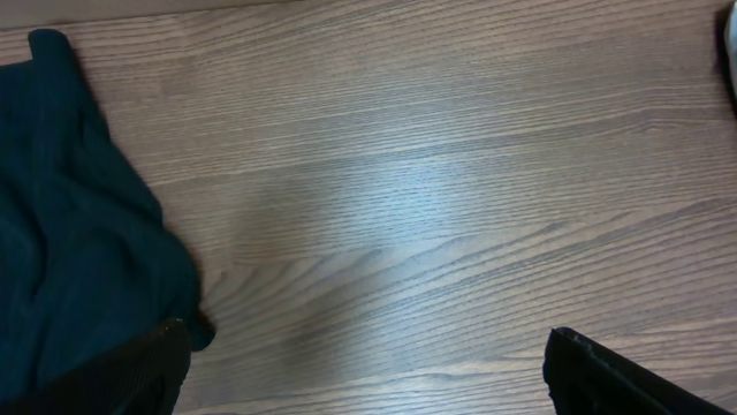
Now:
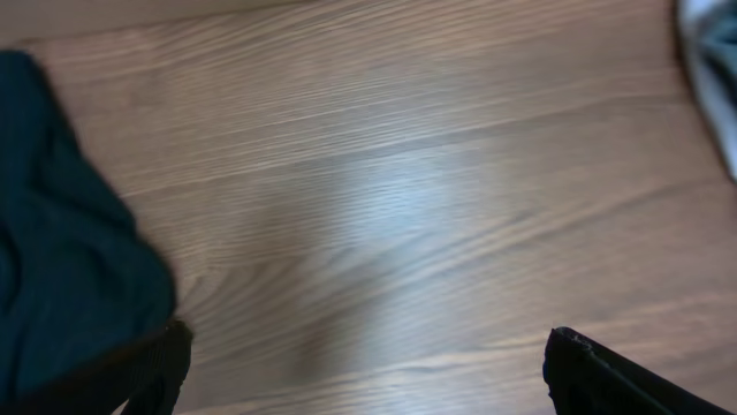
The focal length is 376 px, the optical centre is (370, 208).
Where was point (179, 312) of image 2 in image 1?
[202, 306]
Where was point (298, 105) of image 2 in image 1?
[333, 101]
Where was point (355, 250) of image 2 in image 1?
[382, 252]
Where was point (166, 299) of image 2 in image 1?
[191, 291]
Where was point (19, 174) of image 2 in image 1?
[49, 158]
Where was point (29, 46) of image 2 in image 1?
[62, 27]
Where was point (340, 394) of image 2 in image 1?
[360, 398]
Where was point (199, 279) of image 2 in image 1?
[224, 274]
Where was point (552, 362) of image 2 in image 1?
on the gripper
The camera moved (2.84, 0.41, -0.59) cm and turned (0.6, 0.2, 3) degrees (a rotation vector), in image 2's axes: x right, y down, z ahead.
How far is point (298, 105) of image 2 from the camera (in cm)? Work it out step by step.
Match in image 1: (333, 101)
Lens distortion: small
Without the rotation = (333, 101) rotated by (-0.6, -0.2, -3) degrees = (326, 107)
Disparity in x = 326 - 298 = 28 px
Pixels from centre = 326 - 370 = -44 px
Depth = (focal length × move right - pixels from centre × move ahead) / disparity = (376 × 2.84 - (-44) × (-0.59)) / 28 = (1067.84 - 25.96) / 28 = 1041.88 / 28 = 37.2 cm
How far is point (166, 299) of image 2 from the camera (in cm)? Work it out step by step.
Match in image 1: (191, 291)
Lens distortion: small
Without the rotation = (191, 291) rotated by (-0.6, -0.2, -3) degrees = (194, 305)
Disparity in x = 194 - 166 = 28 px
Pixels from centre = 194 - 370 = -176 px
Depth = (focal length × move right - pixels from centre × move ahead) / disparity = (376 × 2.84 - (-176) × (-0.59)) / 28 = (1067.84 - 103.84) / 28 = 964 / 28 = 34.4 cm
